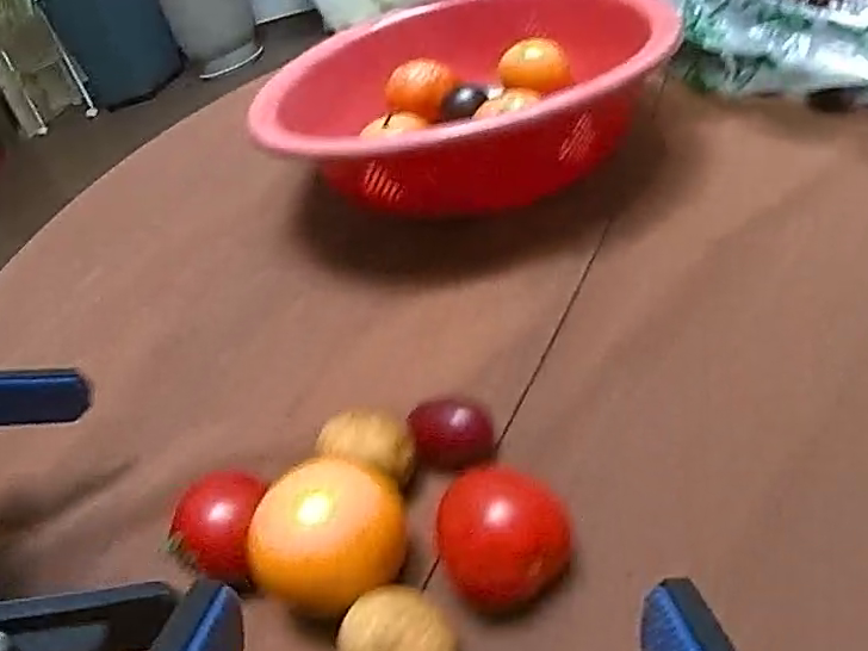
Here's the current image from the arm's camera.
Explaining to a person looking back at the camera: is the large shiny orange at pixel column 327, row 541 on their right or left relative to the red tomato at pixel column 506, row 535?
Right.

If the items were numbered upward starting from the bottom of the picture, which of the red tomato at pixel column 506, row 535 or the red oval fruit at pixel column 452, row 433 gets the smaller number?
The red tomato.

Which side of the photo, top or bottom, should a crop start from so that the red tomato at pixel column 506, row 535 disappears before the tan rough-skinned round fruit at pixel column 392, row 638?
Top.

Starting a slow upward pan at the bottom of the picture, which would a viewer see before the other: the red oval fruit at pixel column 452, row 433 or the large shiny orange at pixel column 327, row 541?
The large shiny orange.

